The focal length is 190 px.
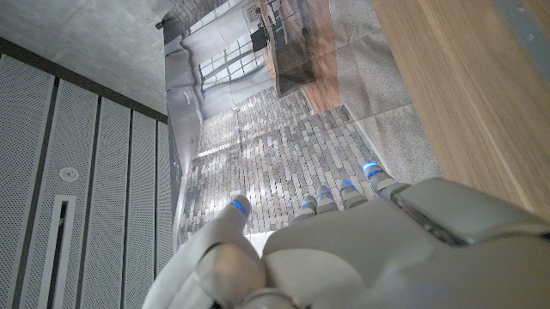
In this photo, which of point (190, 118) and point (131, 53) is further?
point (131, 53)

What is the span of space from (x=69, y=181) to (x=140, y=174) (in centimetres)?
36.6

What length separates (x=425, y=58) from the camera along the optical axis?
32.5 cm

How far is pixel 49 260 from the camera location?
88.3 cm

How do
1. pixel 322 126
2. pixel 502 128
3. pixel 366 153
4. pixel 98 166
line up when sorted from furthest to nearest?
pixel 98 166
pixel 322 126
pixel 366 153
pixel 502 128

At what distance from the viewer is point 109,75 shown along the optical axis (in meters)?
1.221

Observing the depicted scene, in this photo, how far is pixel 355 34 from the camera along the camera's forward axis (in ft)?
1.738

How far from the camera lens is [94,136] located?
117.0cm

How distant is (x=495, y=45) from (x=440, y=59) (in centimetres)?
10.4

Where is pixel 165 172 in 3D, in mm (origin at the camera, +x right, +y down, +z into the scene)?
(-890, 59, 1533)

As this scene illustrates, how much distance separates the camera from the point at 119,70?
3.958ft

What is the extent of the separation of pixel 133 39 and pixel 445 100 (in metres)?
1.397

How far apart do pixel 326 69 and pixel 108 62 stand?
1324 millimetres

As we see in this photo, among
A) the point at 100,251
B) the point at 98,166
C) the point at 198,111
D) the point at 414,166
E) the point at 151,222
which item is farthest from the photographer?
the point at 151,222

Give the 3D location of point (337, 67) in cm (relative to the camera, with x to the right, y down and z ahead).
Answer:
(17.2, -25.0, 53.5)

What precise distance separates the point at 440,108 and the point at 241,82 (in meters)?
0.562

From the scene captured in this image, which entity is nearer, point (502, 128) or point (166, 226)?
point (502, 128)

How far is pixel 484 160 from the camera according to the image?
25.4 centimetres

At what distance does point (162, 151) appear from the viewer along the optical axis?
156.7 cm

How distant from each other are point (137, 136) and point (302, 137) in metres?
1.408

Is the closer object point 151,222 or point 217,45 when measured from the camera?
point 217,45

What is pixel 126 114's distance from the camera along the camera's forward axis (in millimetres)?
1381

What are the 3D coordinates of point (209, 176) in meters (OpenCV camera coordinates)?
(-0.236, 0.040, 0.673)
